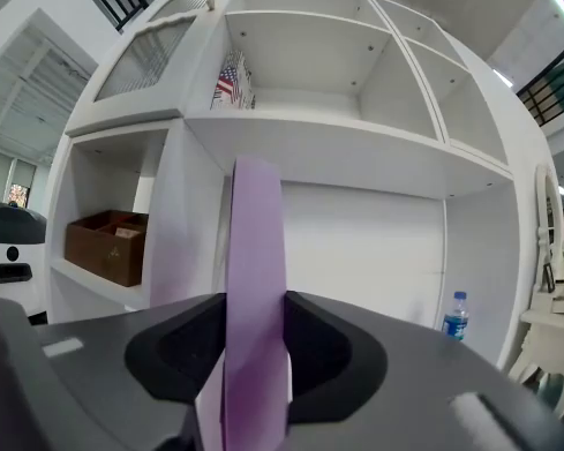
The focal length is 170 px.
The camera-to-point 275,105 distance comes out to 45.4 cm.
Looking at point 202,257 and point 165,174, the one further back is point 202,257.
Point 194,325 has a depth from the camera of 6.5 cm.
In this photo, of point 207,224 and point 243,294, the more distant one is point 207,224.
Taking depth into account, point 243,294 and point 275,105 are 53.5 cm apart.
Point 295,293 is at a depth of 10.3 cm.
